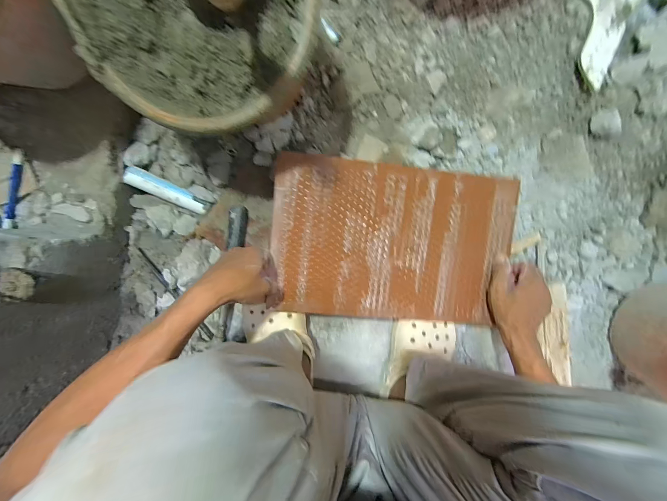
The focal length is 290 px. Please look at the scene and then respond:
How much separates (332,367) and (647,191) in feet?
2.097

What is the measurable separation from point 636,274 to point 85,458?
759 mm

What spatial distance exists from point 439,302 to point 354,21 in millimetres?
491

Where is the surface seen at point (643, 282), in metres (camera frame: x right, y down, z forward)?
(0.556, 0.057, 0.515)

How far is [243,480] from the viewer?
0.114m

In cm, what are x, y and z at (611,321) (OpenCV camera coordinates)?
(51.3, 13.0, 52.9)

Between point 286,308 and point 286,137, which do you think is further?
point 286,137

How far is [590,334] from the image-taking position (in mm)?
541

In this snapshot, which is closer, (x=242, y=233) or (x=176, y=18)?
(x=176, y=18)

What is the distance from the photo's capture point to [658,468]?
143 mm

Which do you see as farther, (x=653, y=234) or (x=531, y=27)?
(x=653, y=234)

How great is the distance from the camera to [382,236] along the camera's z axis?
1.526 ft

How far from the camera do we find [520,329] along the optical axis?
430mm

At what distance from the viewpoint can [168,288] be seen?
52.3 cm

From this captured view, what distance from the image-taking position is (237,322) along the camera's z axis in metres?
0.554

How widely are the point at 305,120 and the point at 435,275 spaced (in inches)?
13.95

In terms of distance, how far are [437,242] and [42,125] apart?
2.179ft

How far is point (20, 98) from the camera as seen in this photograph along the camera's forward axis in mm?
446

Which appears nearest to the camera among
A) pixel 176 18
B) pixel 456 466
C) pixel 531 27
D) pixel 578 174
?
pixel 456 466

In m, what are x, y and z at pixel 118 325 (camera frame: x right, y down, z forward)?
(-0.404, 0.140, 0.539)

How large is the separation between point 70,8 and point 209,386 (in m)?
0.419

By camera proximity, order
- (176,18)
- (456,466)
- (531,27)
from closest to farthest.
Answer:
(456,466), (176,18), (531,27)

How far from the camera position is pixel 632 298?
1.672 ft
